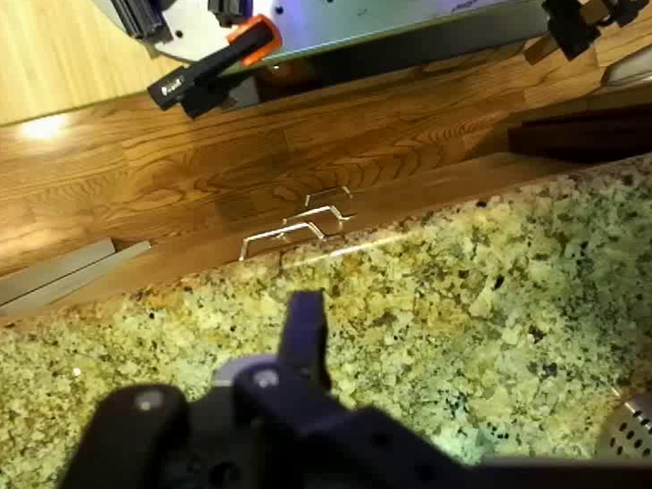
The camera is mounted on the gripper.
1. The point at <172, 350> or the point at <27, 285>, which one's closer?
The point at <172, 350>.
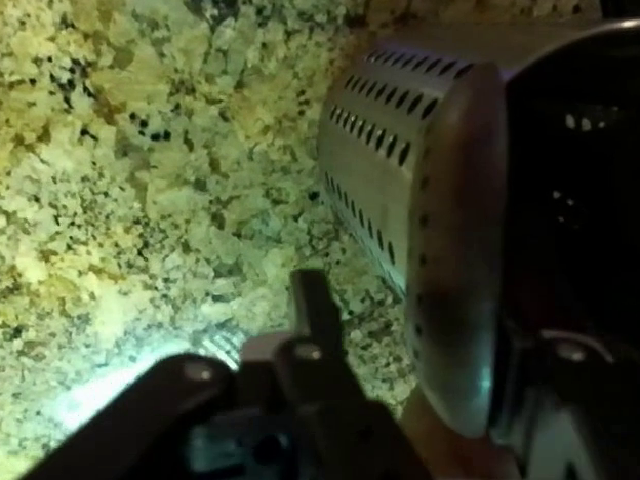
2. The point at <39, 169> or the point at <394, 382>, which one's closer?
The point at <39, 169>.
